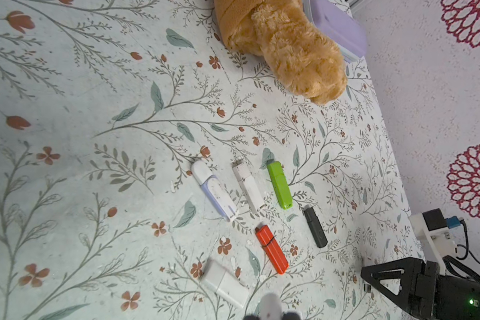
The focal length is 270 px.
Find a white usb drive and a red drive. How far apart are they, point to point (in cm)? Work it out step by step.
White usb drive: pixel (241, 170), depth ≈ 31.6 cm
Red drive: pixel (265, 235), depth ≈ 31.7 cm
Offset in the image plane ≈ 7.7 cm
Depth offset = 31.7 − 31.6 = 0.1 cm
Total distance = √(offset in the image plane² + depth offset²) = √(7.7² + 0.1²) = 7.7 cm
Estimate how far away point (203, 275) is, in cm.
25.7
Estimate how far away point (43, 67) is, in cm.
20.8
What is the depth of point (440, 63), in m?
0.65
